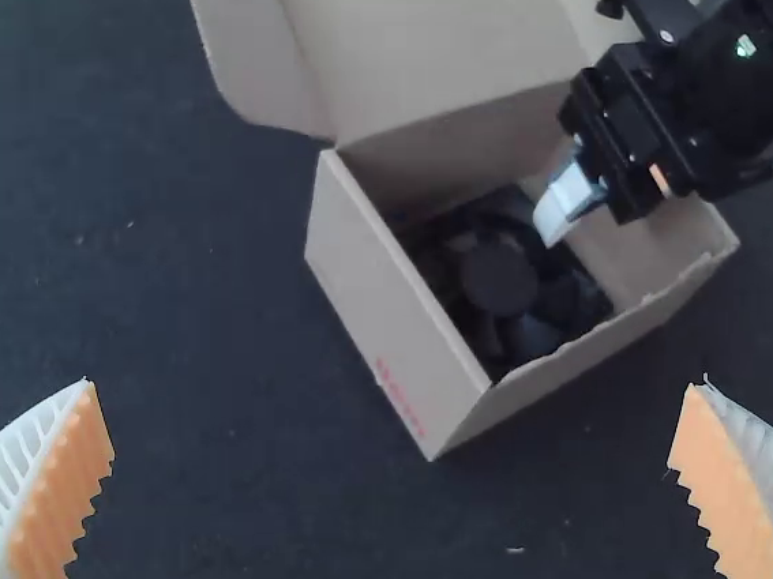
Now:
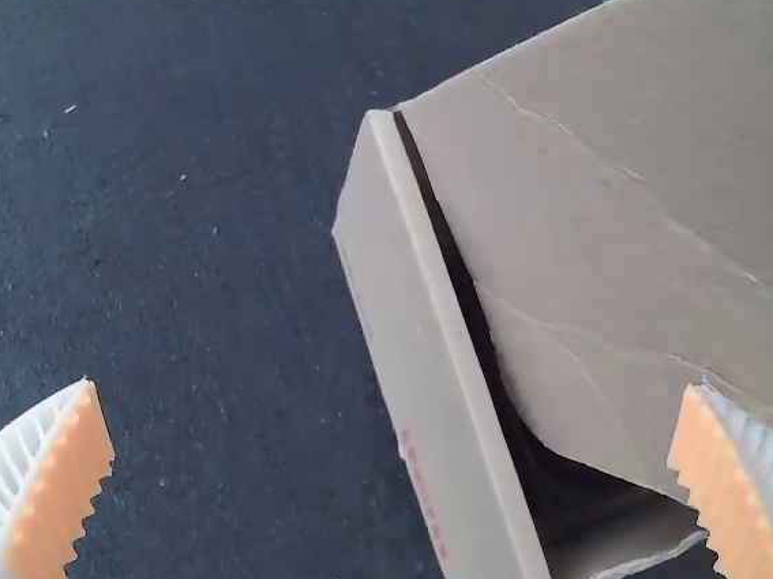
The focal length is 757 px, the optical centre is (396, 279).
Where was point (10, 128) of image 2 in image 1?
[87, 245]
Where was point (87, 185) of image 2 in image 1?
[146, 269]
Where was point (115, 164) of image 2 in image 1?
[161, 254]
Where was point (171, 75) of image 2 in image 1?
[185, 200]
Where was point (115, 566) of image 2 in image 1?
[200, 497]
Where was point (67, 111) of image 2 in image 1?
[123, 230]
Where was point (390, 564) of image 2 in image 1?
[388, 461]
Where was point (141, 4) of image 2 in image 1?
[155, 163]
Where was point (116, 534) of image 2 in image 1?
[198, 474]
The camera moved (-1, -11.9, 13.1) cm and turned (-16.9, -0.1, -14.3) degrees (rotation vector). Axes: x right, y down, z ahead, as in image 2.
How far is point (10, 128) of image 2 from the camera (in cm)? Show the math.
Match in image 1: (87, 245)
Lens distortion: too large to triangulate
Estimated depth ~ 23.5 cm
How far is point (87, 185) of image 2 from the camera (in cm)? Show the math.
Match in image 1: (146, 269)
Lens distortion: too large to triangulate
Estimated depth ~ 23.9 cm
